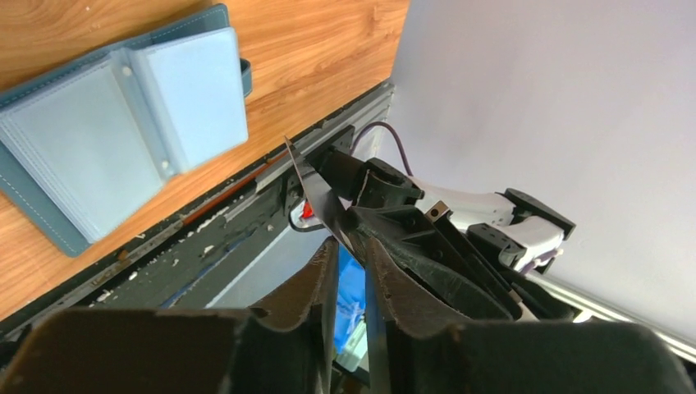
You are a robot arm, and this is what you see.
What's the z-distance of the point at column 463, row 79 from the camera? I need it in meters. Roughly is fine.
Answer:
0.68 m
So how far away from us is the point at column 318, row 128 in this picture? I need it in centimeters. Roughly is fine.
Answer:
49 cm
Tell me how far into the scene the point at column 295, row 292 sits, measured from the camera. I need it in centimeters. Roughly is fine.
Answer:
9 cm
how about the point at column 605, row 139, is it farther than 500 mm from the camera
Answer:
Yes
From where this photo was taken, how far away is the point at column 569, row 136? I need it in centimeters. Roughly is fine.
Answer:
65 cm
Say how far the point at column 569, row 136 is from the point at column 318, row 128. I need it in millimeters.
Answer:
478 mm
